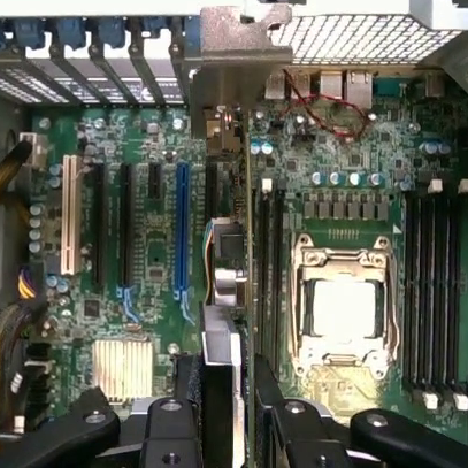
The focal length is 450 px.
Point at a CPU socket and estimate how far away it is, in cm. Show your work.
Position in the image: (342, 289)
Opposite edges: (342, 364), (347, 249)
Size in the image = sqrt((347 - 342)^2 + (364 - 249)^2) = 115 px
True size: about 8.2 cm
Depth = focal length * true size / size in the image = 450 * 8.2 / 115 = 32.1 cm
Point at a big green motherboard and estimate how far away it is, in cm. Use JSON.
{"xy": [127, 189], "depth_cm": 32.8}
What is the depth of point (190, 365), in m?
0.126
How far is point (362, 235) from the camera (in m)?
0.325
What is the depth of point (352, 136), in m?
0.325
